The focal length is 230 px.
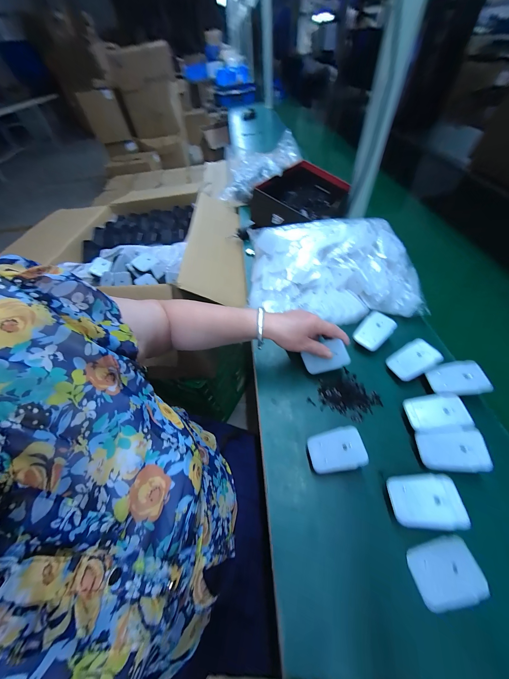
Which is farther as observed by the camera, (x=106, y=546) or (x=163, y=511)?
(x=163, y=511)

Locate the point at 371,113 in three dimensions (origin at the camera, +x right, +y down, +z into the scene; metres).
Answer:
(0.267, -0.515, 0.516)

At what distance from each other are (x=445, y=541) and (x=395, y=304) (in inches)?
13.96

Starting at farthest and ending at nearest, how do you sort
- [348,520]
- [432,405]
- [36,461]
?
[432,405] > [348,520] > [36,461]

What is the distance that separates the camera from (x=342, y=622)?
9.05 inches

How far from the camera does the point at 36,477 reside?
0.150m

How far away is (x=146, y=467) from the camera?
0.212 metres

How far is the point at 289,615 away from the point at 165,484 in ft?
0.646

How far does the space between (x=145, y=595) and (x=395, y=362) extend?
0.414 m

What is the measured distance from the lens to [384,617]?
0.228 metres

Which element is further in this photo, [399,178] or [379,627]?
[399,178]

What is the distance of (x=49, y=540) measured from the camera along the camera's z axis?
14.5cm

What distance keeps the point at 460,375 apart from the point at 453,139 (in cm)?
143.2

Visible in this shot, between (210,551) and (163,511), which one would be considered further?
(210,551)

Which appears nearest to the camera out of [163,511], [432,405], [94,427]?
[94,427]

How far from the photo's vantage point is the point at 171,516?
0.715 feet

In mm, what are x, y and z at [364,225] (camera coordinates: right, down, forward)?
(230, -238, 471)

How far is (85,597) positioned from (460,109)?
1813 millimetres

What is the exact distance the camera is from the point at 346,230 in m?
0.474

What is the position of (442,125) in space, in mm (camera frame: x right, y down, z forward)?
(906, -1030, 1087)

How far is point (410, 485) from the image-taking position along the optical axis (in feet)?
0.889

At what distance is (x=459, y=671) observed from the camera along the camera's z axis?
0.662 feet

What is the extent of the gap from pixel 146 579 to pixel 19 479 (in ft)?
0.440
